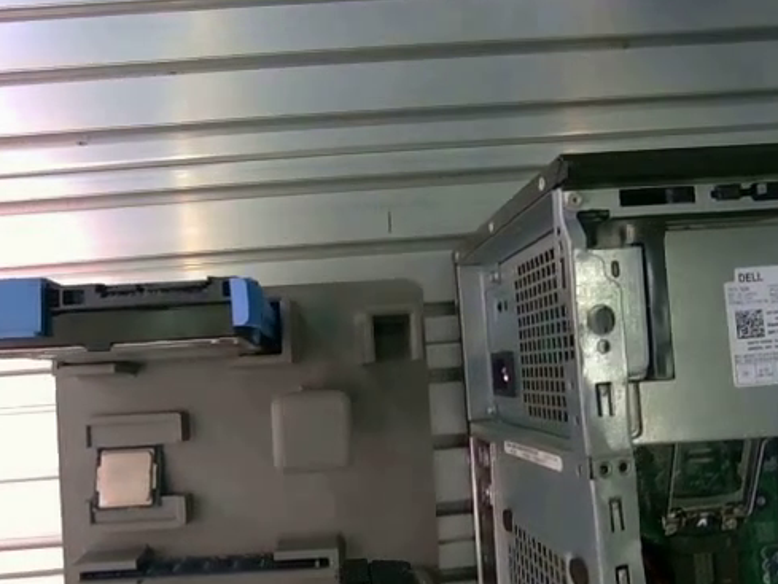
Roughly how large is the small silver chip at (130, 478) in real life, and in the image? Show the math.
Real size ≈ 3.3 cm
Edge pixels: (97, 478), (156, 478)
Apparent size = 156 - 97 = 59 px
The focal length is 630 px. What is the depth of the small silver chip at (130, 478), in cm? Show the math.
Distance from the camera = focal length * real size / apparent size = 630 * 3.3 / 59 = 35.2 cm
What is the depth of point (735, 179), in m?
0.215
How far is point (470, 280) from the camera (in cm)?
37.2
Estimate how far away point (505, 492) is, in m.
0.304
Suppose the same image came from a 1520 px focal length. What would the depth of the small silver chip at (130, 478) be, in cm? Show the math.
Distance from the camera = focal length * real size / apparent size = 1520 * 3.3 / 59 = 85.0 cm
